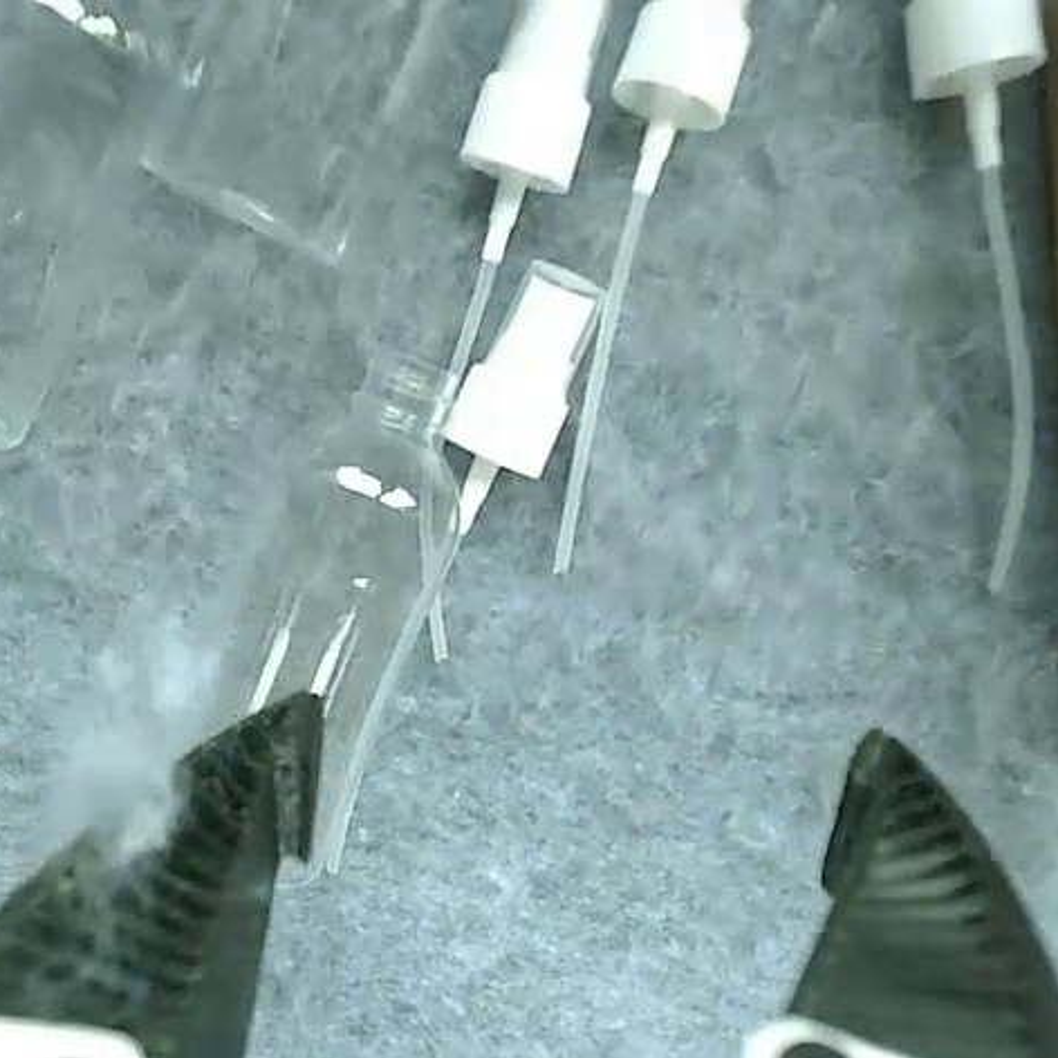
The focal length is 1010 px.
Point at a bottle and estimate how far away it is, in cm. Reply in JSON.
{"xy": [344, 577], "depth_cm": 23.2}
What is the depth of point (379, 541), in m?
0.23
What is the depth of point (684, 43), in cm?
19.4
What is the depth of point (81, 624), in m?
0.23
